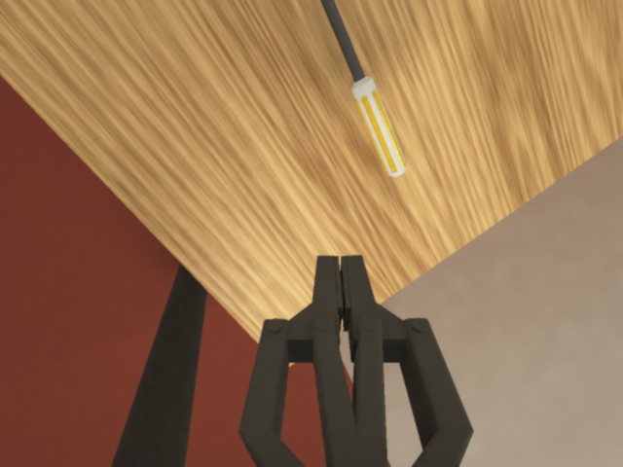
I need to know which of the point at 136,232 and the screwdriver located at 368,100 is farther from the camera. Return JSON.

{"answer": "point at 136,232"}

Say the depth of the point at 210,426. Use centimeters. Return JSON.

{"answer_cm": 126.3}

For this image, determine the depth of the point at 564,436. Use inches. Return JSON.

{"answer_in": 16.4}

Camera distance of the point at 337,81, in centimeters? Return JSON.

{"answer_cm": 22.6}

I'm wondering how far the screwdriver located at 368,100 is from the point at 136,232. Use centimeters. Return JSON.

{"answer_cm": 92.7}

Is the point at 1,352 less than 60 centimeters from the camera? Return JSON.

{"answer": false}

